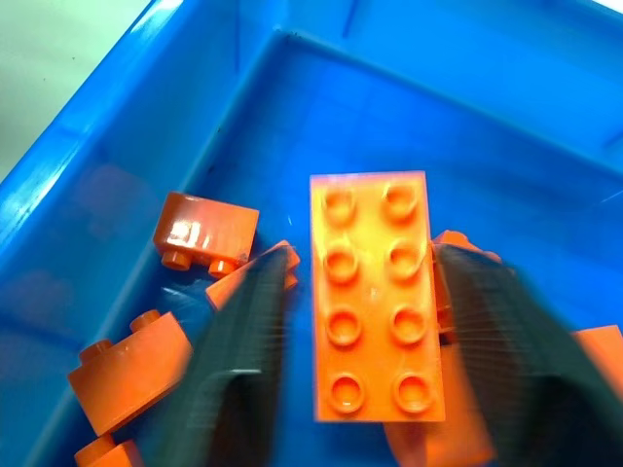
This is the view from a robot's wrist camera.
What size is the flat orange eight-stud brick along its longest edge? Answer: That's around 62 millimetres.
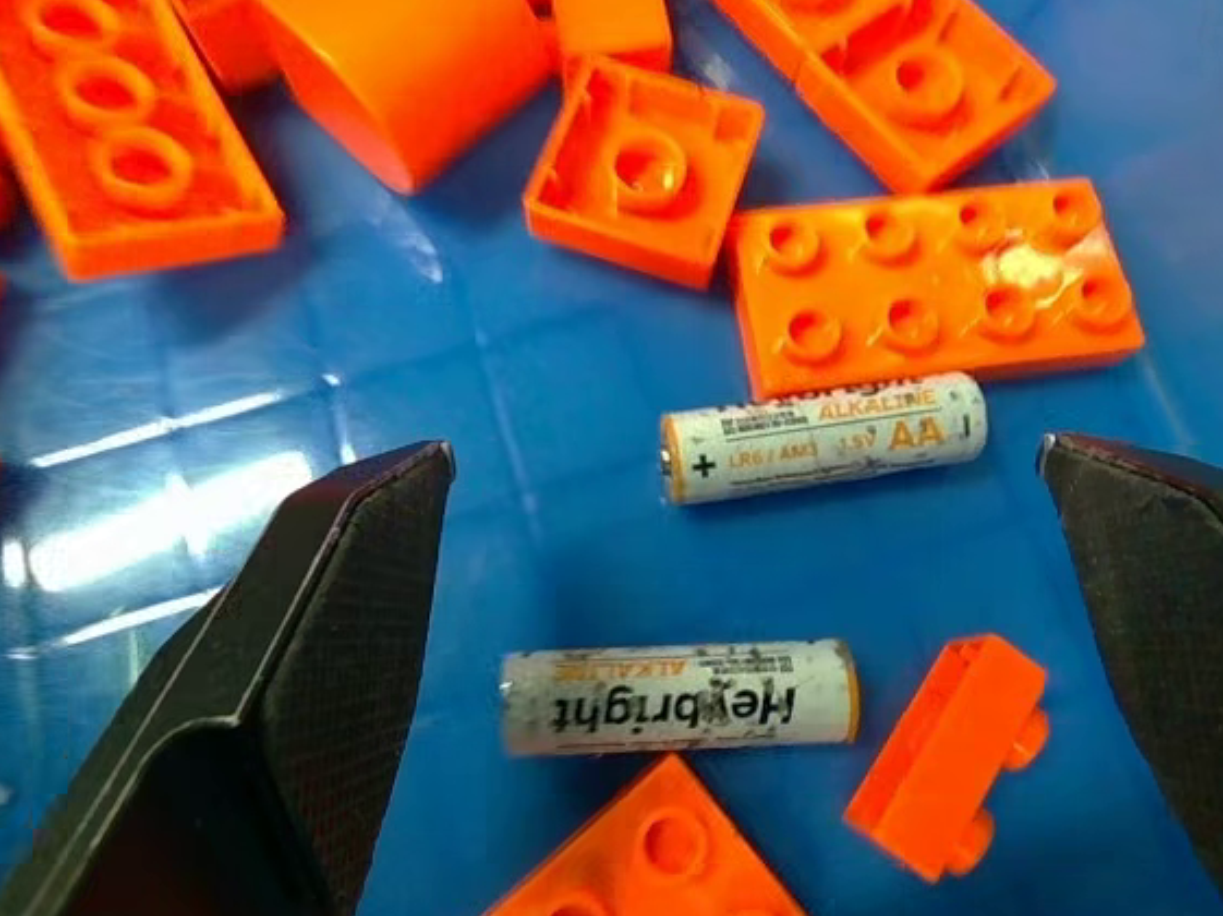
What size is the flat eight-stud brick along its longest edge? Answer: That's around 62 millimetres.
